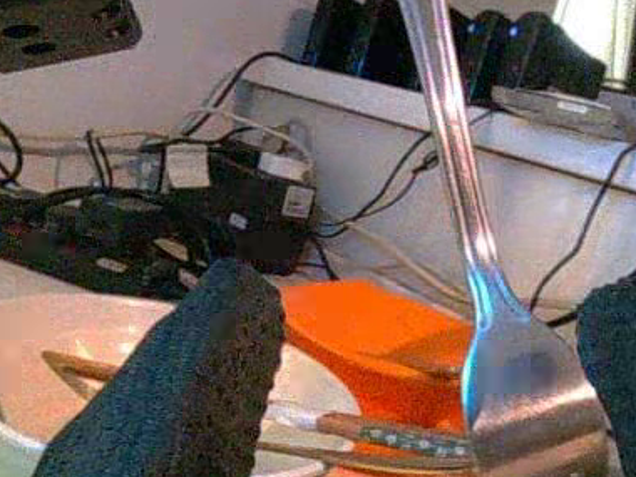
<question>Quick check: how far is the white bowl at (12, 394) from the point at (117, 420) in millimetres? Reply in plain English.</question>
<answer>Straight-line distance, the white bowl at (12, 394) to the point at (117, 420): 214mm.</answer>
<question>Compute the depth of the white bowl at (12, 394) in camera coordinates. Give it in millimetres. Answer in a sentence.</question>
<answer>The white bowl at (12, 394) has a depth from the camera of 259mm.</answer>
<question>Which has the lower depth value, the orange dish at (364, 335) or the point at (117, 420)? Answer in a sentence.</question>
<answer>The orange dish at (364, 335) and the point at (117, 420) differ in depth, and the closer of them is the point at (117, 420).</answer>
